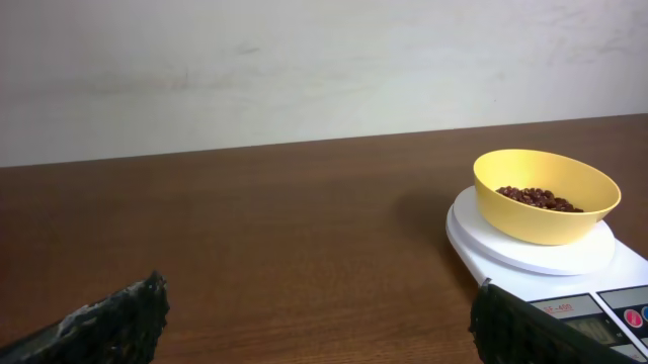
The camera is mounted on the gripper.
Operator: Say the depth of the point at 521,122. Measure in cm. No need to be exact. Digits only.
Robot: 66
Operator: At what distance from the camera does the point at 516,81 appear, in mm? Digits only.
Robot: 614
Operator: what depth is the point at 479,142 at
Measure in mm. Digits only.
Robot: 591
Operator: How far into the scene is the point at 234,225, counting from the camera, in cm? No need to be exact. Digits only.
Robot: 41
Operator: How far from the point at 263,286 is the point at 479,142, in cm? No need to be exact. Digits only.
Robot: 47
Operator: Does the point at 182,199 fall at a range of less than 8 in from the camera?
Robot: No
